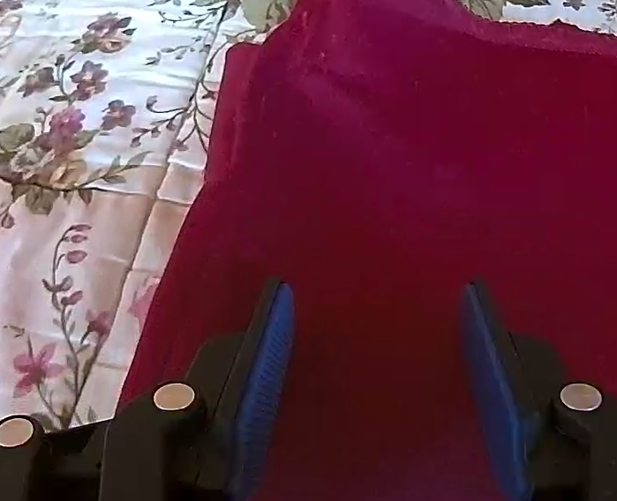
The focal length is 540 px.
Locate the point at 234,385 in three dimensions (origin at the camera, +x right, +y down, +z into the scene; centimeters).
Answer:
(-1.2, 2.2, 8.6)

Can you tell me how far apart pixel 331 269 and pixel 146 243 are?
7.5 cm

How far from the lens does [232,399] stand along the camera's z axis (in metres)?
0.083

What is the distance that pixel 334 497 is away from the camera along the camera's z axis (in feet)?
0.401

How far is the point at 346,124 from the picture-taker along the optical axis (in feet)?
0.586

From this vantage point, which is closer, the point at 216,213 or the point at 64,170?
the point at 216,213

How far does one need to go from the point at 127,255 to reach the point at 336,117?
87 millimetres

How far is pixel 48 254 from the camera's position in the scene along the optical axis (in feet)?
0.601

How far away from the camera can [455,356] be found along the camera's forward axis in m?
0.137

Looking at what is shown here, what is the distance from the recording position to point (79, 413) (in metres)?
0.149

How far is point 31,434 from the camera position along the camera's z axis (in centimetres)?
7.3

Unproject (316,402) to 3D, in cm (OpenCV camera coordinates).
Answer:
(0.1, 3.8, 13.4)

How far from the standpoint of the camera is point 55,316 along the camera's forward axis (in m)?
0.168

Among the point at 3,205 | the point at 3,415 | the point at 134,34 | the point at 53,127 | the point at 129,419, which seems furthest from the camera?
the point at 134,34

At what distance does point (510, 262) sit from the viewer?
0.494 feet

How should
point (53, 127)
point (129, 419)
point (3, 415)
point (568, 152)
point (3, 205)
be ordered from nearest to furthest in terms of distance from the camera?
point (129, 419)
point (3, 415)
point (568, 152)
point (3, 205)
point (53, 127)

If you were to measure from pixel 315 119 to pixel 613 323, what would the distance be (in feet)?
0.379

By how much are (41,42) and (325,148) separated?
20.3cm

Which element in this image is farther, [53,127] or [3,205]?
[53,127]

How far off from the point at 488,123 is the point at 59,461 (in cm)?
16.4

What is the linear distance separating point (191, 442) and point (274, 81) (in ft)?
0.473

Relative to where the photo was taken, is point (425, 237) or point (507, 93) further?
point (507, 93)

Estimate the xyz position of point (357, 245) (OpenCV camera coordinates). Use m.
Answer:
(0.014, -0.001, 0.156)
